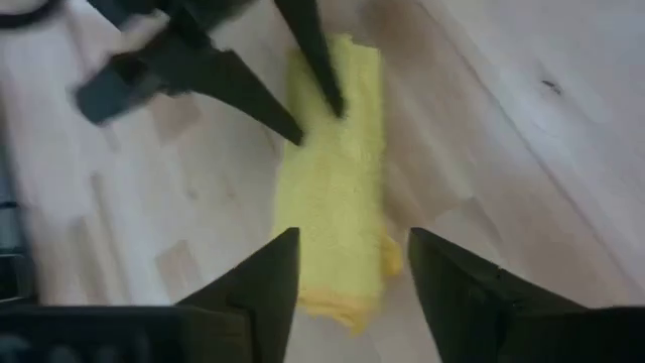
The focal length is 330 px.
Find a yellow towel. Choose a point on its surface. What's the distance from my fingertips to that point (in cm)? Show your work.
Where the fingertips would meet: at (355, 238), depth ~ 10.9 cm
Yellow towel: at (330, 180), depth ~ 18.4 cm
Ahead = object depth - fingertip depth = 18.4 - 10.9 = 7.5 cm
Right of the fingertips ~ -0.7 cm
Down from the fingertips ~ -2.0 cm
Total distance = sqrt(ahead**2 + right**2 + down**2) = sqrt(7.5**2 + (-0.7)**2 + (-2.0)**2) = 7.8 cm
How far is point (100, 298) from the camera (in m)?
0.263
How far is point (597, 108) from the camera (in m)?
0.153
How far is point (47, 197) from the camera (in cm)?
30.4
